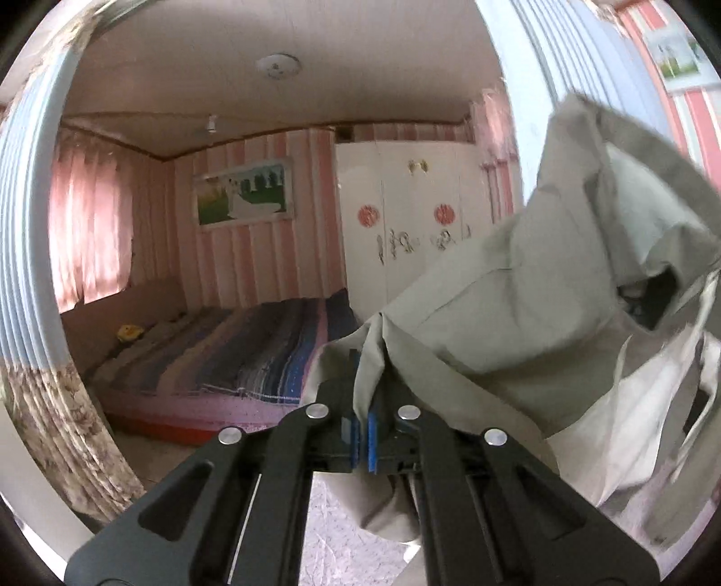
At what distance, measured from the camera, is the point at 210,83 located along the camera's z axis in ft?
5.02

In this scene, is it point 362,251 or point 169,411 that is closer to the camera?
point 169,411

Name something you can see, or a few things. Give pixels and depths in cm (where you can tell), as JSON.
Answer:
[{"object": "jacket", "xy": [518, 325]}, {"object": "bed", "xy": [235, 352], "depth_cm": 174.1}, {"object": "white wardrobe", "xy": [406, 217], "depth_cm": 262.4}]

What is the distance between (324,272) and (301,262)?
11.81 inches

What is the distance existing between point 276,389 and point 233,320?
1.44 metres

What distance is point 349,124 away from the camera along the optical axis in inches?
114.98

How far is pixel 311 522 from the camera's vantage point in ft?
1.28

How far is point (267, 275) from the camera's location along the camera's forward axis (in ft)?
10.53

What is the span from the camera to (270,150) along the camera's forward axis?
9.653 ft

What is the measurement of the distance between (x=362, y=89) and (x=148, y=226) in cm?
283.3

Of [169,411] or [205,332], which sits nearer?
[169,411]

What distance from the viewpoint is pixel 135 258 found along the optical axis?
7.628ft

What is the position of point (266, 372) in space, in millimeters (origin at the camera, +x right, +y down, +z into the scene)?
(-527, 463, 1447)

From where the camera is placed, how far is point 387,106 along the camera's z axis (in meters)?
2.54

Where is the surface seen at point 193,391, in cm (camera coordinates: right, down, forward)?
(-97.6, 59.9, 133.2)

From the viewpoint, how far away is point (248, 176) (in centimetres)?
297.8

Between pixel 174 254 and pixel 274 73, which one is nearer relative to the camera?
pixel 274 73

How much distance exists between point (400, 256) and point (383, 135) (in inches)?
60.58
